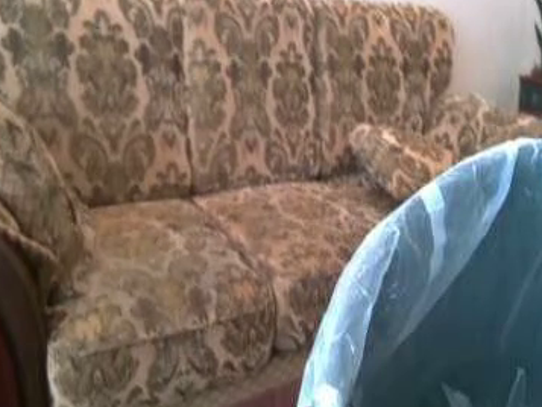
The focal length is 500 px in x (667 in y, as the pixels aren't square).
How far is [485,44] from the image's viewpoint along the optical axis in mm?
2783

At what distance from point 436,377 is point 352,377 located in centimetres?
10.0

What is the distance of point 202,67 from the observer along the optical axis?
5.590 feet

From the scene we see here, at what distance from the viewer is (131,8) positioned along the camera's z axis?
158.1 cm

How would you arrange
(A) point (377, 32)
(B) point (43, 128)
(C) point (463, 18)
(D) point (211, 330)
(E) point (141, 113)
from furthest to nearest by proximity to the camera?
(C) point (463, 18), (A) point (377, 32), (E) point (141, 113), (B) point (43, 128), (D) point (211, 330)

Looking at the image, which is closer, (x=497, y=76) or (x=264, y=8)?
(x=264, y=8)

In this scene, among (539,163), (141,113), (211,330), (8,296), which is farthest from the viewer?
(141,113)

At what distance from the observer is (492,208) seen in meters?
0.248

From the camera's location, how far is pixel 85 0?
1.512 metres

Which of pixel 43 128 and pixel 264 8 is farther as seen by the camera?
pixel 264 8

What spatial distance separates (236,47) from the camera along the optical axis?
174.6 cm

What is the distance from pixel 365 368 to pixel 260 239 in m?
1.170

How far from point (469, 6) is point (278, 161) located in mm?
1493

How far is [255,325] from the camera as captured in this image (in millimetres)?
1202

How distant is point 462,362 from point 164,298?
926 mm

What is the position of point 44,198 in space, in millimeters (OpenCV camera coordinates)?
(-486, -6, 1092)

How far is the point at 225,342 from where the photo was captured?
3.808ft

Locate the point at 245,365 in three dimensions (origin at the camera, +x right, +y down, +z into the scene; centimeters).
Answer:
(-6.3, 30.1, 120.7)

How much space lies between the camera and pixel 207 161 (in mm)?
1720

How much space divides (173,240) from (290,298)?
347 millimetres

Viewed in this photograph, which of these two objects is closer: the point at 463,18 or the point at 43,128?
the point at 43,128

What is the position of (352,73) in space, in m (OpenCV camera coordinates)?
(0.327, -0.383, 1.983)

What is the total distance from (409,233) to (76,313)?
3.224ft
